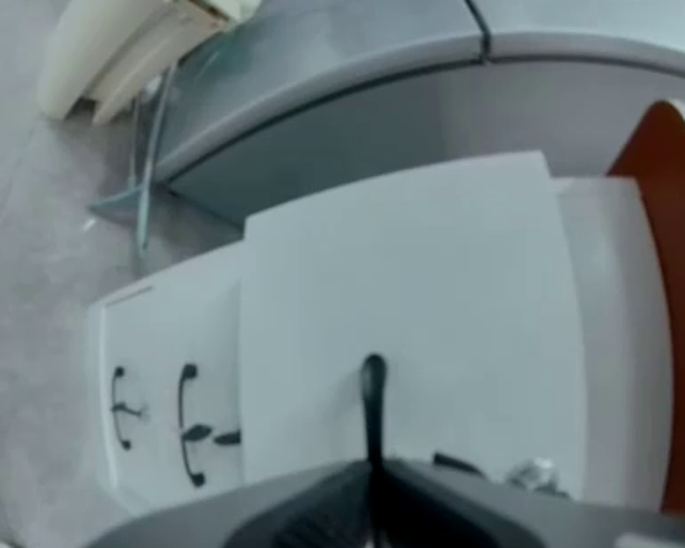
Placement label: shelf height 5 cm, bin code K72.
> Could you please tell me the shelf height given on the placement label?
The shelf height on the label is 5 cm.
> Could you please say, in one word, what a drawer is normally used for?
Storage
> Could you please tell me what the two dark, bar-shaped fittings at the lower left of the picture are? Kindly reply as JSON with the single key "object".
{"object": "handles"}
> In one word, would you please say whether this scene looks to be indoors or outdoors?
Indoors
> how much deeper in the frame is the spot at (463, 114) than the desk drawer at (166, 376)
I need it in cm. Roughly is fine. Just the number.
15
